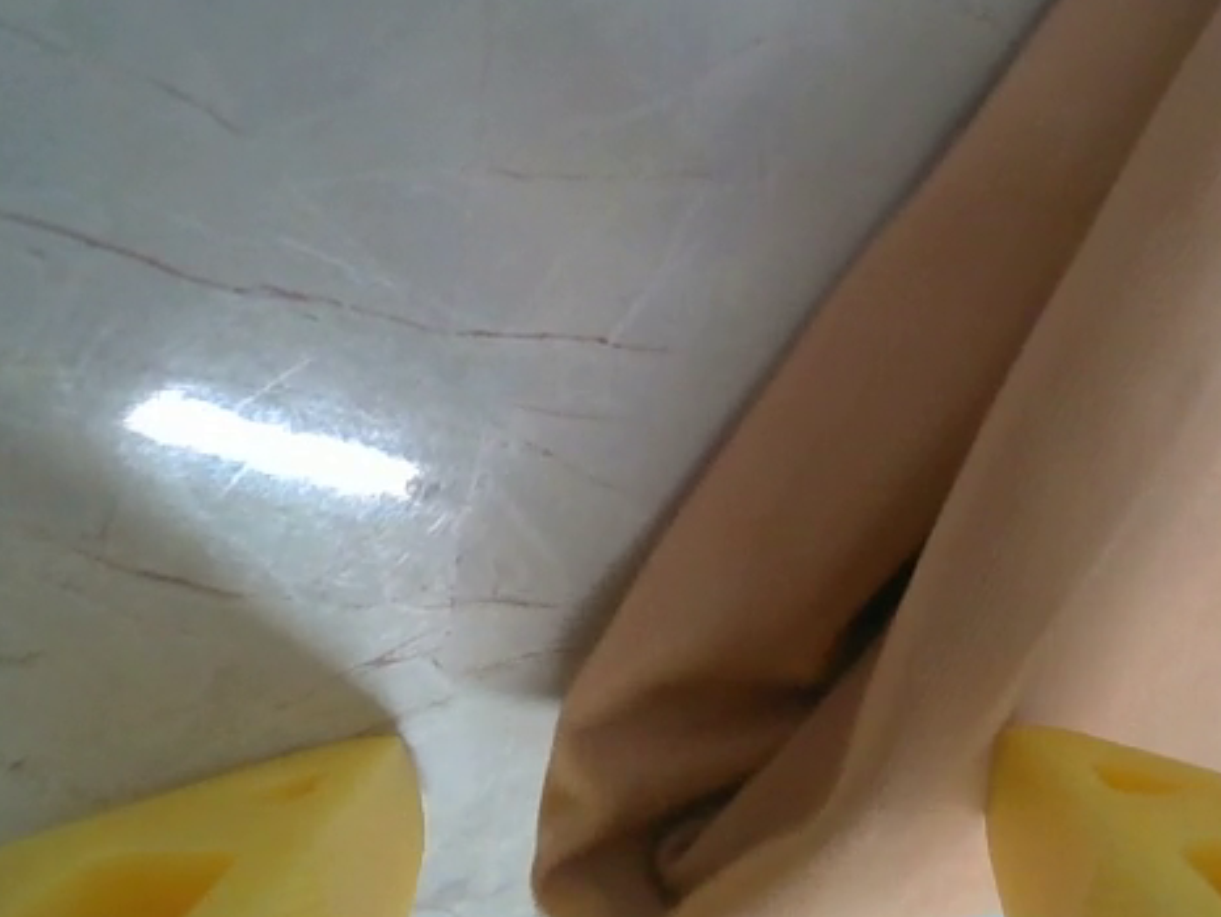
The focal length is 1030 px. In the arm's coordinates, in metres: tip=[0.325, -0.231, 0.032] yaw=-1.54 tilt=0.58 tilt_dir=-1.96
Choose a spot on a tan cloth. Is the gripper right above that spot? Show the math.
Tan cloth: at (1185, 365)
Spot straight below the gripper: (685, 755)
Offset right in the picture ≈ 0.041 m
Offset up in the picture ≈ 0.037 m
Picture right, in the arm's axes = (cos(yaw), sin(yaw)) = (cos(-1.54), sin(-1.54)) = (0.031, -1.000)
Picture up, in the arm's axes = (-sin(yaw), cos(yaw)) = (1.000, 0.031)
Move = offset right × picture right + offset up × picture up = 0.041 × (0.031, -1.000) + 0.037 × (1.000, 0.031) = (0.038, -0.040) m
Target = tip + move = (0.325, -0.231) + (0.038, -0.040) = (0.363, -0.271) m
Distance to move = √(0.038² + (-0.040)²) = 0.055 m
Lined up (within 0.02 m)? 0.055 ≥ 0.02, so no
